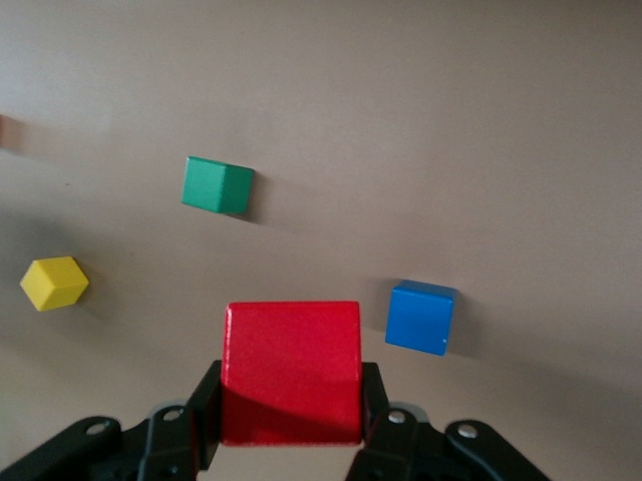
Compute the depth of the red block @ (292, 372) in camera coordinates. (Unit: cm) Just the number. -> 13.3
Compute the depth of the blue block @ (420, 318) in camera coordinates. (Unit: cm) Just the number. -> 31.3
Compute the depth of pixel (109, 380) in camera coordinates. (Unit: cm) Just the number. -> 52.7
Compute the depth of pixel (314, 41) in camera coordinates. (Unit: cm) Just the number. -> 38.6
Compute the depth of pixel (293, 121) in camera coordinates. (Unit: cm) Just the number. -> 40.1
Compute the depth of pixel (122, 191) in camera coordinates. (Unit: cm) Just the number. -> 49.7
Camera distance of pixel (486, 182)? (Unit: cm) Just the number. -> 33.6
